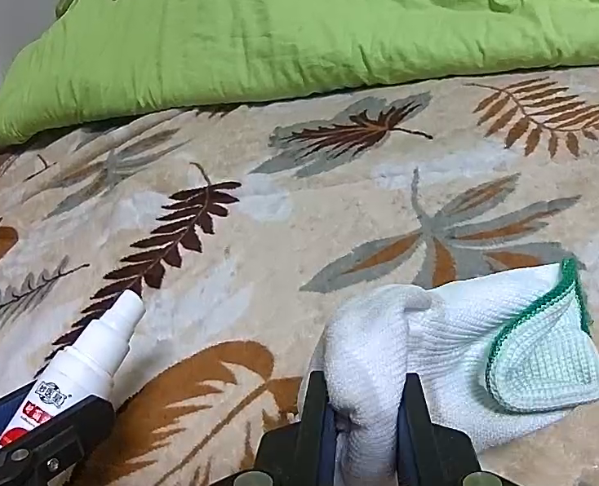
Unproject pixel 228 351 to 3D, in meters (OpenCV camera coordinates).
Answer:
(-0.039, 0.058, 0.261)

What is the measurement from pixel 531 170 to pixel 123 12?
526mm

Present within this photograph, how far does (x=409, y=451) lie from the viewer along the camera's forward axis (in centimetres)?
8.6

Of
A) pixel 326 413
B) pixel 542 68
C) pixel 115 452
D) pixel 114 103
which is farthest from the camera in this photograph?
pixel 114 103

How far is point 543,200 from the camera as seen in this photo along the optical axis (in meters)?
0.284

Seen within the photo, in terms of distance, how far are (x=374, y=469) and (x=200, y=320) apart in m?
0.198

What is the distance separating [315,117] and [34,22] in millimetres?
877

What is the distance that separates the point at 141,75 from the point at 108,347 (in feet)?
1.469

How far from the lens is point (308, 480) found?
0.257ft

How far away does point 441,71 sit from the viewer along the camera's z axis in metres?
0.458

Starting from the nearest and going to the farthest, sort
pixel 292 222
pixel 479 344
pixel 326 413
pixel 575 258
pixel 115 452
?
pixel 326 413 → pixel 479 344 → pixel 115 452 → pixel 575 258 → pixel 292 222

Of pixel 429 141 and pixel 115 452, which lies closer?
pixel 115 452

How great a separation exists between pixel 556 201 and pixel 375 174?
13.0 centimetres

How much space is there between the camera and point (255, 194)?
0.384 metres

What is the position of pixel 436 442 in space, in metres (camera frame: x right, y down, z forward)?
(0.025, 0.038, 0.086)

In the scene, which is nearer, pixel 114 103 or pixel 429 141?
pixel 429 141

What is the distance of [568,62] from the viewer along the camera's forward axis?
16.33 inches

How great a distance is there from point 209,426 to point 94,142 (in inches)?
17.28

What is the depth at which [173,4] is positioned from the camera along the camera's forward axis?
549mm

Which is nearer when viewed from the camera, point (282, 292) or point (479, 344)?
point (479, 344)

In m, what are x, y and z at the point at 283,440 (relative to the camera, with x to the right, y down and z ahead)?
(-0.004, 0.038, 0.091)

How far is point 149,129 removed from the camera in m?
0.551

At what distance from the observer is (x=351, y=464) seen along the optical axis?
0.105m
